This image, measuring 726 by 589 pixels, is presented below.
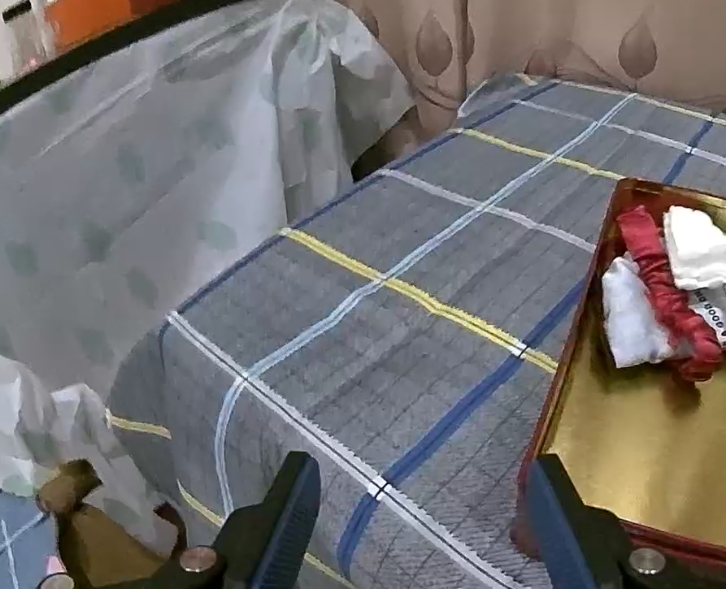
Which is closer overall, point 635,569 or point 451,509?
point 635,569

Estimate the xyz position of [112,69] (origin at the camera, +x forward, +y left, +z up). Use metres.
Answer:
(0.586, 0.357, 0.317)

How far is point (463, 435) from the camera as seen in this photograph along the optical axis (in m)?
0.22

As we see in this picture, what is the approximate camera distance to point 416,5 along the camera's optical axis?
1.888 ft

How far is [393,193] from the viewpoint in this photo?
0.41 meters

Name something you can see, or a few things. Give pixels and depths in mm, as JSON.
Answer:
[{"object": "covered shelf", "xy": [89, 191], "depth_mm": 627}, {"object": "red cloth", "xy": [662, 288], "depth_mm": 234}]

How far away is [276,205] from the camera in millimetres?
784

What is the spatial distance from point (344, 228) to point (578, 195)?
0.612 feet

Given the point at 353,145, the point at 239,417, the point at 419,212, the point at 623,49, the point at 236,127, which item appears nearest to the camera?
the point at 239,417

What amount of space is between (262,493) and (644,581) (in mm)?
226

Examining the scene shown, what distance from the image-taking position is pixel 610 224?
25.7cm

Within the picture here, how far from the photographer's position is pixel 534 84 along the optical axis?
57.6cm

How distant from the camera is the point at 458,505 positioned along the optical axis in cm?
19.2

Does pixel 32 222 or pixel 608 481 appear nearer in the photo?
pixel 608 481

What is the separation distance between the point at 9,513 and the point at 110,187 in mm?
460

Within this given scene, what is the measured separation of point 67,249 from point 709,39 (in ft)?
2.85

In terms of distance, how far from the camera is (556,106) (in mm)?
514

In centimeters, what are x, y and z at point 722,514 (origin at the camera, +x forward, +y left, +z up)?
(15.9, -15.4, -9.5)
